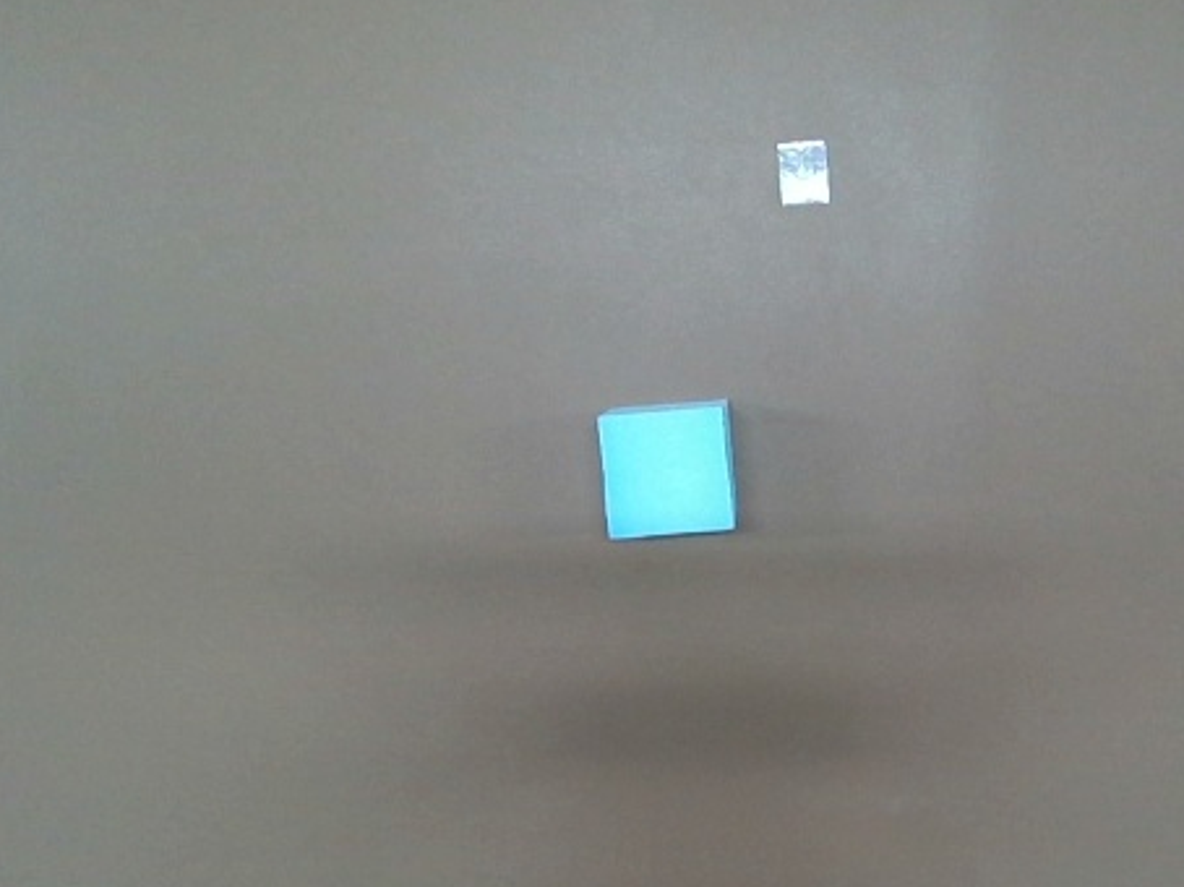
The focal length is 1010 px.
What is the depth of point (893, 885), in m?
0.597
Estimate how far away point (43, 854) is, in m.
0.595
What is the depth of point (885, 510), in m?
0.545
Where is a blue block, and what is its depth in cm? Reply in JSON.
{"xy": [668, 486], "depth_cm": 48.8}
